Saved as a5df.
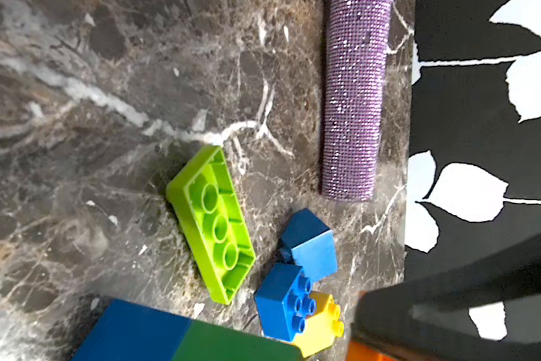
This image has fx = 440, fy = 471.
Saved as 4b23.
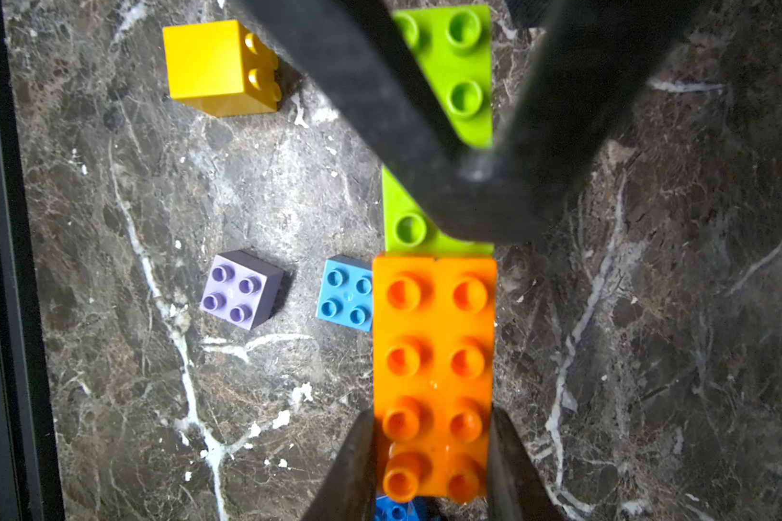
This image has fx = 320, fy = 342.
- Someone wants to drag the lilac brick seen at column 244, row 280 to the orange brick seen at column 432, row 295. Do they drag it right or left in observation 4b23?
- right
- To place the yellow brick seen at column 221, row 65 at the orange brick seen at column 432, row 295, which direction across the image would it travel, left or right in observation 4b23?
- right
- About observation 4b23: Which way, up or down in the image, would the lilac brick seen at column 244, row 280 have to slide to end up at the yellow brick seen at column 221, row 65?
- up
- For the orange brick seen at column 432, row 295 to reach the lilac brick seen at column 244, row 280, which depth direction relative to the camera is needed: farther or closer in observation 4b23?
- farther
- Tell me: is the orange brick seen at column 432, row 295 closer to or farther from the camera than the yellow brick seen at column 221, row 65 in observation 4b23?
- closer
